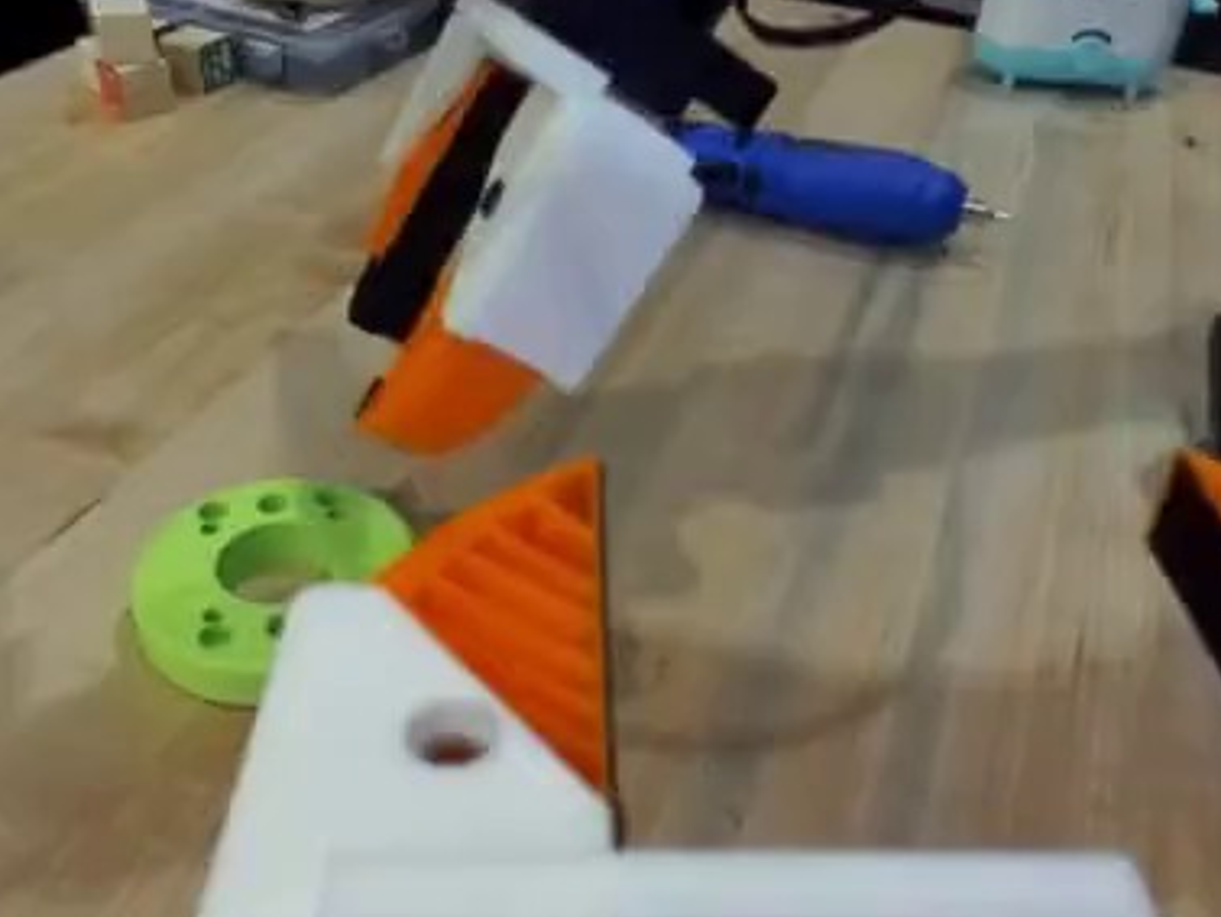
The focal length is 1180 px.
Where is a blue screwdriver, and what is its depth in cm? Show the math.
Location: (872, 196)
Edges: (831, 233), (846, 144)
Size in pixels = √((846 - 831)² + (233 - 144)²) = 90 px
Real size ≈ 4.5 cm
Depth = focal length · real size / size in pixels = 1180 · 4.5 / 90 = 59.0 cm
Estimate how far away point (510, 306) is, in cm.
25.7
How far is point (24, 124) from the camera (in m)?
0.663
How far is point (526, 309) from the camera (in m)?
0.257
